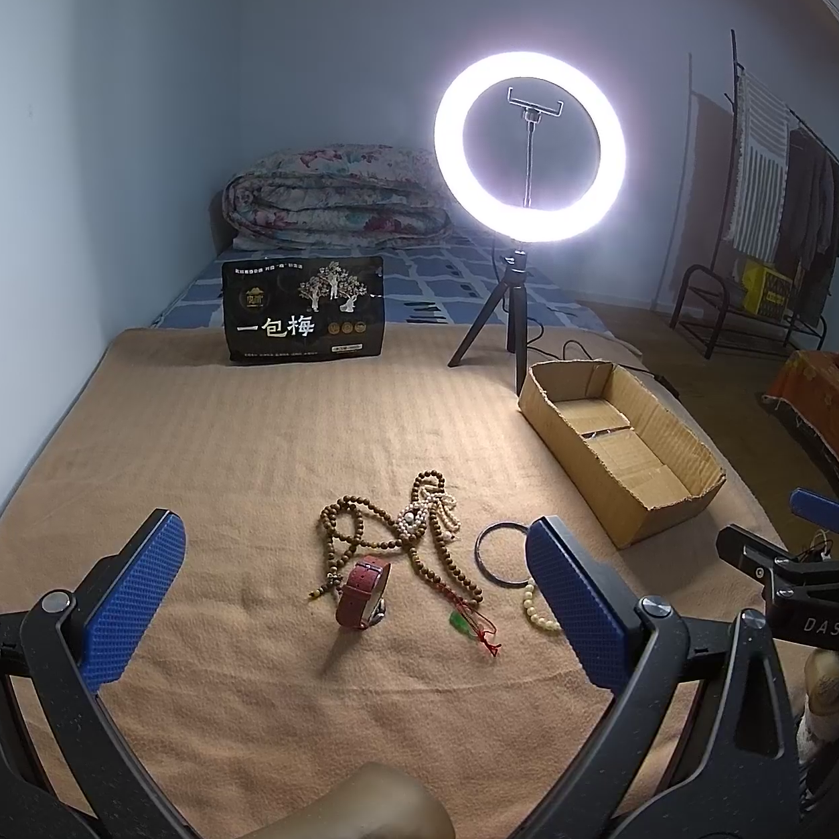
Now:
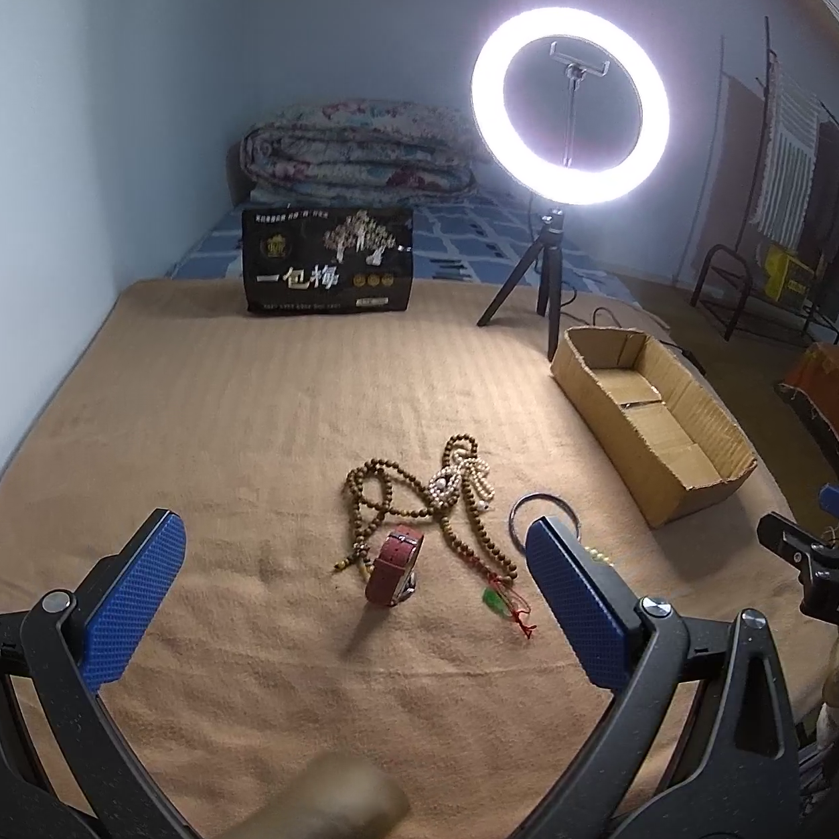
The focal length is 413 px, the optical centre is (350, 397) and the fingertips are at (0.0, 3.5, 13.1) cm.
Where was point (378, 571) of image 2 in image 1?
[347, 596]
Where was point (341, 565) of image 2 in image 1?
[316, 593]
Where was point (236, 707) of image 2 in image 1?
[221, 722]
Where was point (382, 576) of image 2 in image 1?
[350, 601]
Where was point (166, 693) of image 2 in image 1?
[157, 710]
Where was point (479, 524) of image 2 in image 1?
[445, 553]
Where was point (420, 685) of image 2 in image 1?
[391, 702]
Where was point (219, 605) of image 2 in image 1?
[205, 631]
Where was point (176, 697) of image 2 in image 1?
[166, 714]
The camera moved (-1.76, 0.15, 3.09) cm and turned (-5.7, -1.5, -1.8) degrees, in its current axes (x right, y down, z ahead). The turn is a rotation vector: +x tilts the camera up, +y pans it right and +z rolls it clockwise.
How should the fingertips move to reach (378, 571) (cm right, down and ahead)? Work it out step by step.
Same point in image 1: (347, 596)
Lens distortion: too large to triangulate
Depth by eye ≈ 24.6 cm
Right of the camera ≈ 1.8 cm
Down from the camera ≈ 11.0 cm
From the fingertips = (right, down, depth) - fingertips = (1.8, 11.0, 24.6) - (0.0, 3.5, 13.1) = (1.8, 7.5, 11.5) cm
Between the fingers? no
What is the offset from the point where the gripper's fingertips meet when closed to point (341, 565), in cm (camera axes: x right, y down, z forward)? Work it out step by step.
Same point in image 1: (316, 593)
Lens distortion: too large to triangulate
Depth by eye ≈ 29.3 cm
Right of the camera ≈ -0.7 cm
Down from the camera ≈ 12.6 cm
From the fingertips = (right, down, depth) - fingertips = (-0.7, 12.6, 29.3) - (0.0, 3.5, 13.1) = (-0.7, 9.1, 16.2) cm
Between the fingers? no
